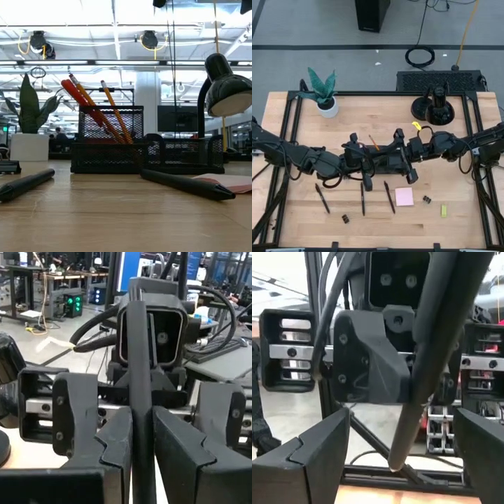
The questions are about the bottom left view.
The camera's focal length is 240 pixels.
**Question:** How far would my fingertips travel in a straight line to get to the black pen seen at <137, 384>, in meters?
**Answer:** Around 0.014 m to the black pen seen at <137, 384>.

